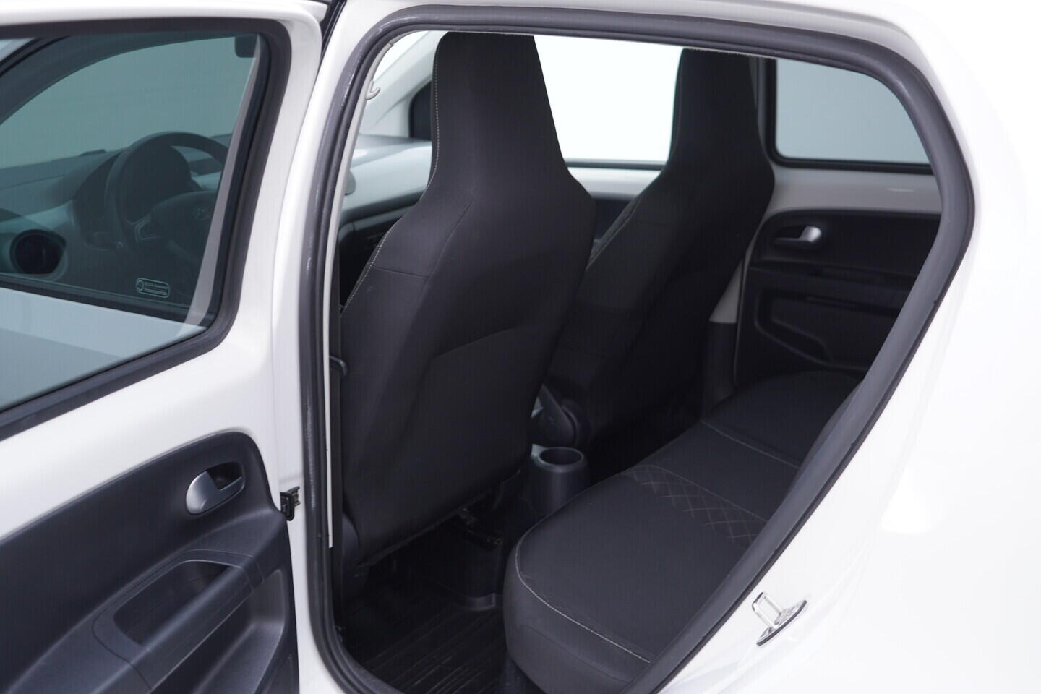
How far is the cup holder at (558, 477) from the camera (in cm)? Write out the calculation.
Edges: (542, 447), (542, 519)
True size ≈ 13.3 cm
Size in the image = 519 - 447 = 72 px
Focal length ≈ 1040 px
Depth = focal length × true size / size in the image = 1040 × 13.3 / 72 = 192.1 cm
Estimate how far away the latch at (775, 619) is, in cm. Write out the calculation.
Edges: (757, 645), (806, 599)
True size ≈ 6.1 cm
Size in the image = √((806 - 757)² + (645 - 599)²) = 67 px
Depth = focal length × true size / size in the image = 1040 × 6.1 / 67 = 94.7 cm
